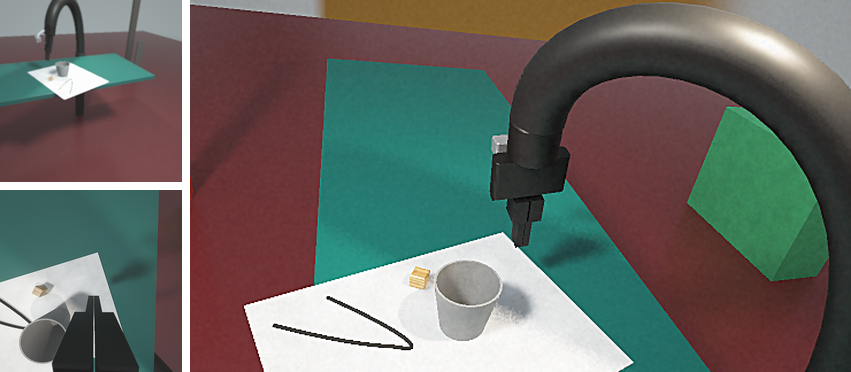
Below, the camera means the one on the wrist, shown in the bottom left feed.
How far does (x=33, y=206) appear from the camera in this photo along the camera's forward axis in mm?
189

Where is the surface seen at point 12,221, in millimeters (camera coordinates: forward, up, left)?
(186, 172, 226)

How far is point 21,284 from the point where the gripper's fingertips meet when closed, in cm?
22.3

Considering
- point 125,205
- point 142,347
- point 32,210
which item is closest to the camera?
point 32,210

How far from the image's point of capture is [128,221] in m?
0.21

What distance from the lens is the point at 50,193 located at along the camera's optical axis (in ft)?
0.63

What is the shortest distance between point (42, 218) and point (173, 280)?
1.60 metres

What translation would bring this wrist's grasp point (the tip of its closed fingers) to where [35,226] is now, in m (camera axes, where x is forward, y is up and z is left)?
(0.060, 0.202, 0.172)

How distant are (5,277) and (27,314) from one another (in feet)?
0.42

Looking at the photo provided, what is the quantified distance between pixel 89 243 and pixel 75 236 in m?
0.05

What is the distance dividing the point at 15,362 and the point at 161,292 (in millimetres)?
1491

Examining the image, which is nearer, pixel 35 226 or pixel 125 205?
pixel 35 226

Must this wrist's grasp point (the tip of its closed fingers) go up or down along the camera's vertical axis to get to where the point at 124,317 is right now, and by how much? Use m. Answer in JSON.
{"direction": "down", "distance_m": 0.088}

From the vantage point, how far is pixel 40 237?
19.4cm

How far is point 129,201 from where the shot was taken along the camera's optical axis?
213 mm

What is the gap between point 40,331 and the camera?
16.5cm

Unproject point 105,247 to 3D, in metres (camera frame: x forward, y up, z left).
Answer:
(0.212, 0.111, -0.048)

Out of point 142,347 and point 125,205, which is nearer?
point 125,205

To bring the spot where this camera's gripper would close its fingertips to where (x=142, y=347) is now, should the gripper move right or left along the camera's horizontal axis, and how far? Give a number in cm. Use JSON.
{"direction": "right", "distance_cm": 18.4}

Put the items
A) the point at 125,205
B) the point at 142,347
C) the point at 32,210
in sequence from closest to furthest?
the point at 32,210 → the point at 125,205 → the point at 142,347

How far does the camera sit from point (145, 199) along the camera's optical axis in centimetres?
21.7

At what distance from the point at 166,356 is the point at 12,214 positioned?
2122mm

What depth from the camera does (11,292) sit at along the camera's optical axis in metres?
0.19

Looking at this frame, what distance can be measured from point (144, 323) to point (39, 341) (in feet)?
1.07

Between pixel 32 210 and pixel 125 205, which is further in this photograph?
pixel 125 205

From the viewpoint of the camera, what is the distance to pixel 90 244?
20.7 centimetres

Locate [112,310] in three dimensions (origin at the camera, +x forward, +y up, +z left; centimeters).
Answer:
(21.9, -10.2, -7.3)
